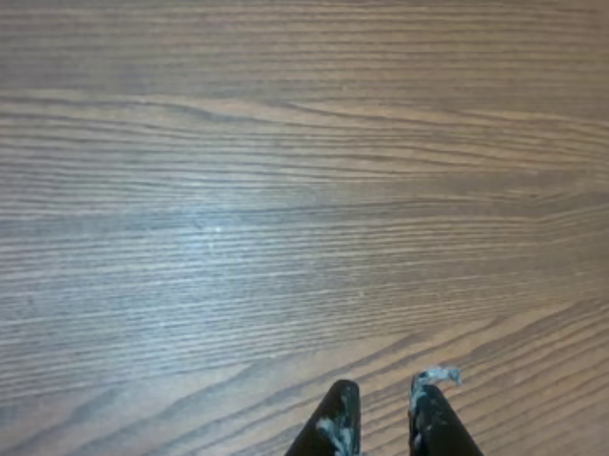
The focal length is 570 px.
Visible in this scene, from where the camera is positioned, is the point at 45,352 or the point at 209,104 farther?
the point at 209,104

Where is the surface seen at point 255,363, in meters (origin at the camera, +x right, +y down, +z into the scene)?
(-0.026, 0.077, 0.333)

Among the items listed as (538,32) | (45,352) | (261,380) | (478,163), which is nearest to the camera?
(45,352)

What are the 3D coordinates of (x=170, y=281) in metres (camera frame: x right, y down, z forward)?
(-0.072, 0.029, 0.329)

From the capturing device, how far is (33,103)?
12.96 inches

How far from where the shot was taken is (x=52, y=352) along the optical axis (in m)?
0.303

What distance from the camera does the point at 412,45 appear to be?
1.413 ft

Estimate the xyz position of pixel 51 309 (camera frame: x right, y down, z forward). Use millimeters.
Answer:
(-125, 41, 307)

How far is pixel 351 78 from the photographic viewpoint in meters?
0.404

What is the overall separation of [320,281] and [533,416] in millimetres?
185

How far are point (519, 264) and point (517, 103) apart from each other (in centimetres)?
14.2

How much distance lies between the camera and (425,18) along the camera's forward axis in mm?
443

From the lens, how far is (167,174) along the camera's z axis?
344mm

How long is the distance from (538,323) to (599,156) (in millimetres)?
178

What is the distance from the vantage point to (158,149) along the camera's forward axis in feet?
1.133

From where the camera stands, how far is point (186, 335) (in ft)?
1.065

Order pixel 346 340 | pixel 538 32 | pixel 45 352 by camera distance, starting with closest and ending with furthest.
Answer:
pixel 45 352
pixel 346 340
pixel 538 32

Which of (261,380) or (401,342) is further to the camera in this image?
(401,342)

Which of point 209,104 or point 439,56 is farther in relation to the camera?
point 439,56

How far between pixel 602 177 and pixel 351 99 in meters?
0.247

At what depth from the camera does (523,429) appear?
380mm

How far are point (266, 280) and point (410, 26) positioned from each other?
236mm

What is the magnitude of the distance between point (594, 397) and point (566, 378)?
3.0 centimetres
